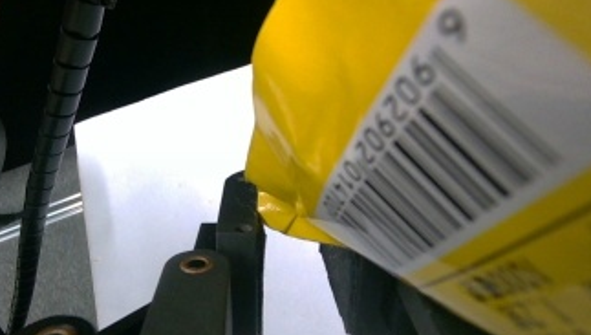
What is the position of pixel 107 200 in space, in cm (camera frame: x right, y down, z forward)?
(-14.0, 2.4, 28.4)

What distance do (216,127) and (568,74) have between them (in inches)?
12.04

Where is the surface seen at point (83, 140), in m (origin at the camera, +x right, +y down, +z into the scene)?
(-0.182, -0.024, 0.328)

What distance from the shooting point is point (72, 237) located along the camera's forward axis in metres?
1.025

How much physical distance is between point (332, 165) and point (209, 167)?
0.232m

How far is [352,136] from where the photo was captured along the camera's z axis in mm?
71

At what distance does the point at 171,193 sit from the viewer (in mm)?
284

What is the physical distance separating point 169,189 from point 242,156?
0.197ft

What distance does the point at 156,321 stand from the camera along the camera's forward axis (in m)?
0.072

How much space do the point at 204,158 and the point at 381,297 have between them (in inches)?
8.92

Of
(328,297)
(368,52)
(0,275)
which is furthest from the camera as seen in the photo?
(0,275)

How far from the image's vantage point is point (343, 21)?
67mm

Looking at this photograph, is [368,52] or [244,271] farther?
[244,271]

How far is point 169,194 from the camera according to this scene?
283 mm

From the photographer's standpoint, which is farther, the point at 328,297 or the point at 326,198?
the point at 328,297

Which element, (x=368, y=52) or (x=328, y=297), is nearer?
(x=368, y=52)

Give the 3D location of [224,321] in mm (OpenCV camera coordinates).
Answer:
(-14, 29, 74)

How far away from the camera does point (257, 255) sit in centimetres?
10.4

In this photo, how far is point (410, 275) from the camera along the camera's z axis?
0.264ft

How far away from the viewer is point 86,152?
0.318m

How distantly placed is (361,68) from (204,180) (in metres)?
0.239

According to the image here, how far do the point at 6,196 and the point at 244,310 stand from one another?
1312 mm

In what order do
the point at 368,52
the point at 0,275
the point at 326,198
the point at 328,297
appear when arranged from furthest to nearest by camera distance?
the point at 0,275
the point at 328,297
the point at 326,198
the point at 368,52
